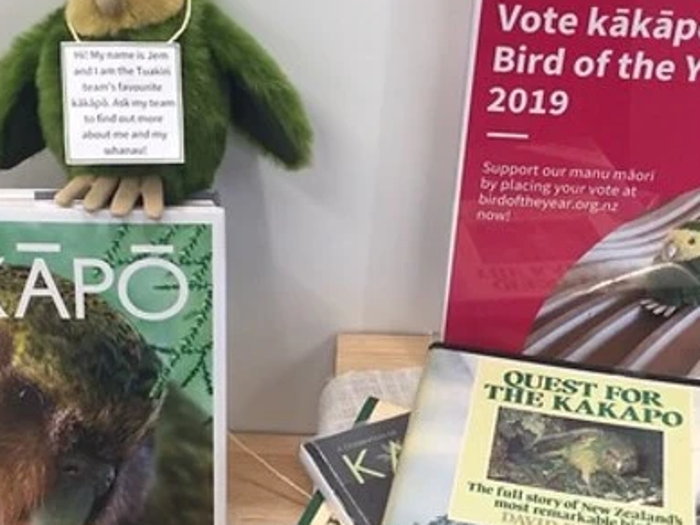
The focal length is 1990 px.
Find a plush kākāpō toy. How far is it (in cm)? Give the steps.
Position in the image: (143, 11)
Edges: (35, 26), (312, 137)
Size in pixels = sqrt((312 - 35)^2 + (137 - 26)^2) = 298 px
Physical size ≈ 17.8 cm
Depth = focal length * physical size / size in pixels = 1990 * 17.8 / 298 = 118.9 cm
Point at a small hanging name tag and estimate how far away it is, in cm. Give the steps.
Position in the image: (123, 103)
Edges: (85, 42), (159, 162)
Size in pixels = sqrt((159 - 85)^2 + (162 - 42)^2) = 141 px
Physical size ≈ 8.1 cm
Depth = focal length * physical size / size in pixels = 1990 * 8.1 / 141 = 114.3 cm
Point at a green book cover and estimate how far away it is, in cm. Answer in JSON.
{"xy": [35, 412], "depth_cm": 118.1}
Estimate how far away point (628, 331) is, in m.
1.32
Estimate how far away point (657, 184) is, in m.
1.27
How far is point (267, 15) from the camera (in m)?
1.23
